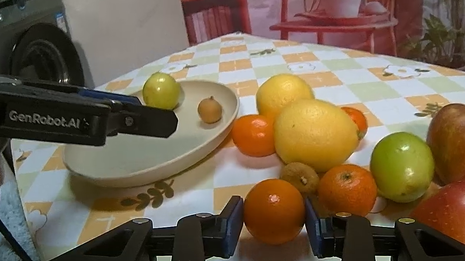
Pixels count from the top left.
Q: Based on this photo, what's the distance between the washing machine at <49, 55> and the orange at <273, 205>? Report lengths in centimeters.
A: 132.5cm
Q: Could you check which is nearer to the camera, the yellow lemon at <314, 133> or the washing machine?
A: The yellow lemon
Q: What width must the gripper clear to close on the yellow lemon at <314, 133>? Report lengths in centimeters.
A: 6.3cm
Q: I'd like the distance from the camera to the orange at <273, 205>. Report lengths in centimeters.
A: 13.1cm
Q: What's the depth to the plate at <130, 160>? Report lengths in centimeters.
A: 25.9cm
